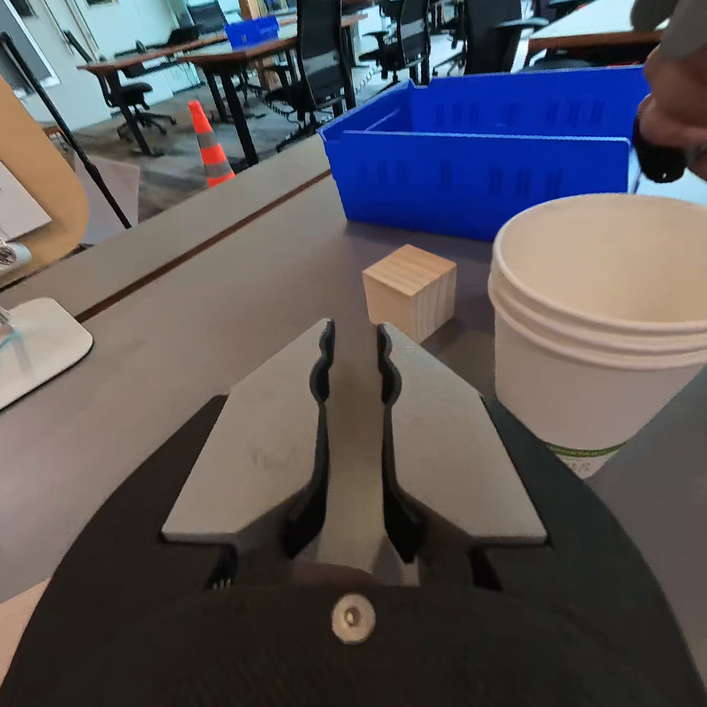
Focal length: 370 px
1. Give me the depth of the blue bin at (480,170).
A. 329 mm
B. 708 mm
A.
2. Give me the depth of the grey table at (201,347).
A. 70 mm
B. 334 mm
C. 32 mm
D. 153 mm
B.
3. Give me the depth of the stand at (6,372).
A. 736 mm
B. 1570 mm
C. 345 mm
C.
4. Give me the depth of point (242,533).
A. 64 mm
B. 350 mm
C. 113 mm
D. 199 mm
A.
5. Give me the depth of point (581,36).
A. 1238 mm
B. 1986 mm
A.
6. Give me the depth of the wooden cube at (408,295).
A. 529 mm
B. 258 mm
B.
